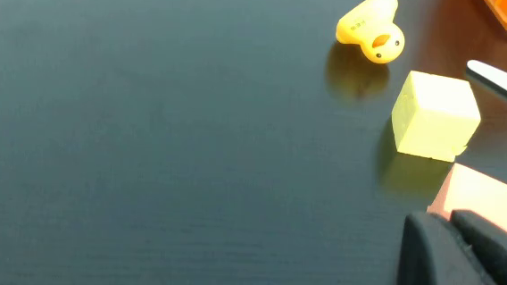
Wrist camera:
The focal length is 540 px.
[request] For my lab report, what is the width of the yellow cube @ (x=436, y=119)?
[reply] Roughly 5.3 cm
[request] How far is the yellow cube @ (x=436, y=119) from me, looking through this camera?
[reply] Roughly 31.4 cm
